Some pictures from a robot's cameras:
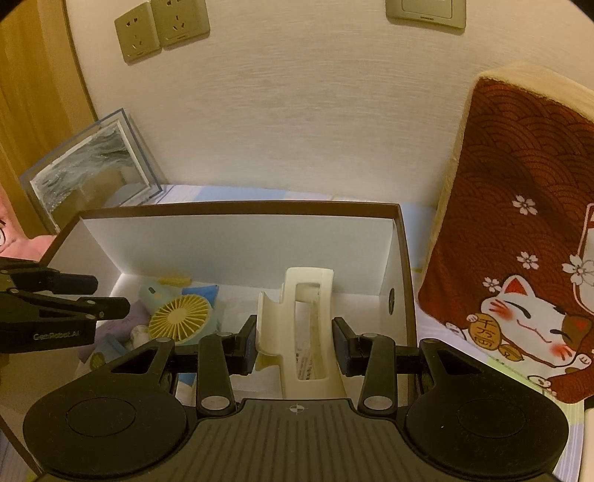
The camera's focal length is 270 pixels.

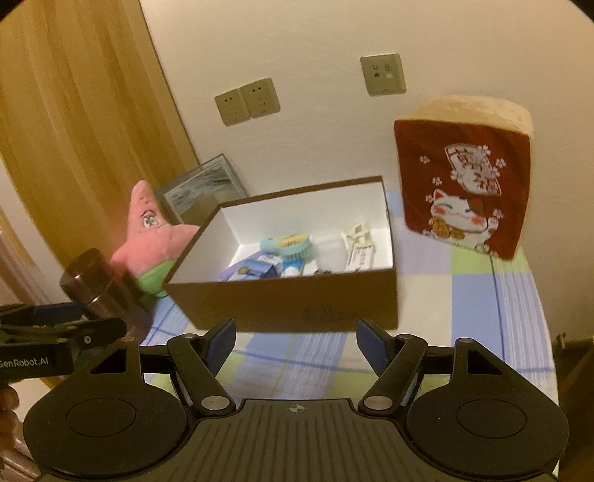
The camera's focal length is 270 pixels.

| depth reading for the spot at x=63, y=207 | 0.41 meters |
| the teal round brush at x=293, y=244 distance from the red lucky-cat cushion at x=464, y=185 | 0.31 meters |
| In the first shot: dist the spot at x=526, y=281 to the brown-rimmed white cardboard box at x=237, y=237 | 0.23 meters |
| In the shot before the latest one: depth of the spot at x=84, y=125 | 0.37 meters |
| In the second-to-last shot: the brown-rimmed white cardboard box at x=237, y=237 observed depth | 0.24 meters |
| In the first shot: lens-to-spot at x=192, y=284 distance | 0.31 meters |
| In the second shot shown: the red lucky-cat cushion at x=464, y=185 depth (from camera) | 0.37 meters |
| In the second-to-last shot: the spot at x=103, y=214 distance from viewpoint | 0.25 meters |
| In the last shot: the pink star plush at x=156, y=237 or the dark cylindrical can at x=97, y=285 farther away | the pink star plush |
